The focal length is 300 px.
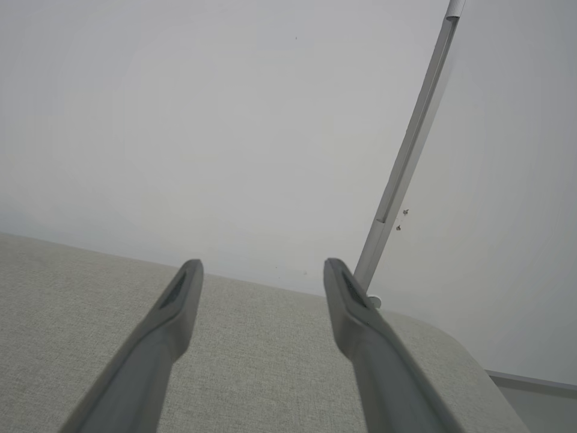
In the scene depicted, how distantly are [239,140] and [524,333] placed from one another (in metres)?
0.806

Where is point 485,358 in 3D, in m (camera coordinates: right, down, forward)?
(0.485, 0.352, 0.769)

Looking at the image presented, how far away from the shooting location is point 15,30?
0.433 m

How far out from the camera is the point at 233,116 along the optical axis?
51.2 centimetres

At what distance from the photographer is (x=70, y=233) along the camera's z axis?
1.861 ft

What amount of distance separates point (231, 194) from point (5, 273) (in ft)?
1.177

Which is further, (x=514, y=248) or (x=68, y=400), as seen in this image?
(x=514, y=248)

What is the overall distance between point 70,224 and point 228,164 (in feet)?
1.173

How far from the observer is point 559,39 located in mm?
530

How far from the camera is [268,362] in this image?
0.310 meters

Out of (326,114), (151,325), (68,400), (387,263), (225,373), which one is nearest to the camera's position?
(151,325)

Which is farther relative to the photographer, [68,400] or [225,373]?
[225,373]

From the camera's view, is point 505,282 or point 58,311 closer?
point 58,311

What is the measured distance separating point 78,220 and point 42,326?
35.7cm

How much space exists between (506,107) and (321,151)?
0.352m

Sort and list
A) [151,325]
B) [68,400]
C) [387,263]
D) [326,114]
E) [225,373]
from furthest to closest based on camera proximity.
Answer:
[387,263] → [326,114] → [225,373] → [68,400] → [151,325]

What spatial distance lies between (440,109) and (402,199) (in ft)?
0.581

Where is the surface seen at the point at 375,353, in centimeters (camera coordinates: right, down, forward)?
(2.1, 3.3, 7.4)

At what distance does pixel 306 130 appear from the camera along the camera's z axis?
0.529m

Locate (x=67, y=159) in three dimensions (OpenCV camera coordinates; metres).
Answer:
(-0.423, -0.109, 0.515)

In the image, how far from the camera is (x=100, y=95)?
1.581 ft

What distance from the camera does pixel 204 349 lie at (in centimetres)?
30.2

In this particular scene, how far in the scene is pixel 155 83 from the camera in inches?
19.02
